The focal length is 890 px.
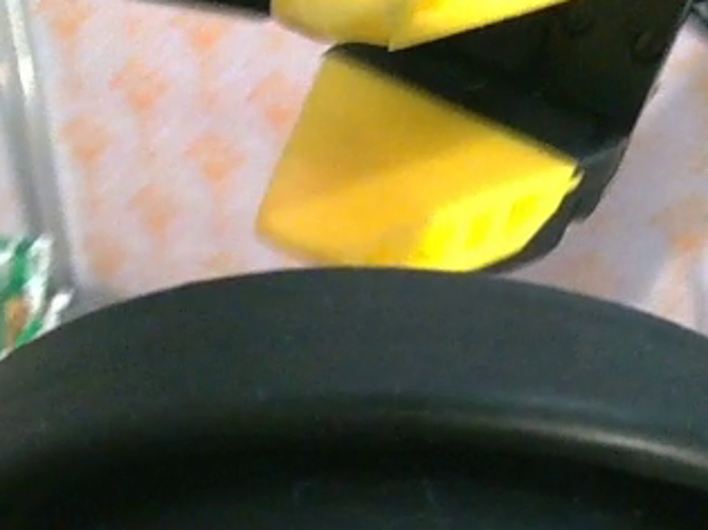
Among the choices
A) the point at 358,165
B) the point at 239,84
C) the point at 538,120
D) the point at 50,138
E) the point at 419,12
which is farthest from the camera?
the point at 50,138

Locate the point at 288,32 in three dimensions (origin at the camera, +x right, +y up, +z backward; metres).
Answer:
(-0.054, 0.196, -0.758)

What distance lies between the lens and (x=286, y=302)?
6.3 centimetres

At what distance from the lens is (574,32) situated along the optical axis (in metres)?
0.18

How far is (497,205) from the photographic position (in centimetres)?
16.0

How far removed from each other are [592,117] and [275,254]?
69.1 cm

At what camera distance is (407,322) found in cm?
6.0

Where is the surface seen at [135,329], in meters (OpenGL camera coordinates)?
(-0.016, -0.005, -0.064)

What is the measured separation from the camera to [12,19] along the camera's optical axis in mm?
830

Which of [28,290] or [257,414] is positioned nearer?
[257,414]

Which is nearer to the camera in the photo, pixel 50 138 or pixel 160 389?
pixel 160 389

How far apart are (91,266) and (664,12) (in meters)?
0.86

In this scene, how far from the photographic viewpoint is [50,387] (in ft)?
0.20

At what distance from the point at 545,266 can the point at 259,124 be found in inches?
11.18

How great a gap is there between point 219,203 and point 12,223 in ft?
0.73

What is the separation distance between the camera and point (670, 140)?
2.220ft

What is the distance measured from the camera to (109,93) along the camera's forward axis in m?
0.85

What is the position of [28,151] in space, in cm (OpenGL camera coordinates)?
(-32.0, 11.1, -88.4)

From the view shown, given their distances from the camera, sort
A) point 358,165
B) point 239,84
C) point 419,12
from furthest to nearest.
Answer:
point 239,84
point 358,165
point 419,12

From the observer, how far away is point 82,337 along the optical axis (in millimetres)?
66

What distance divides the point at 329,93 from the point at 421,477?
0.418 ft

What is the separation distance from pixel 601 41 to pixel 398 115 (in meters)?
0.04

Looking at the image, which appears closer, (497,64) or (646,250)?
(497,64)
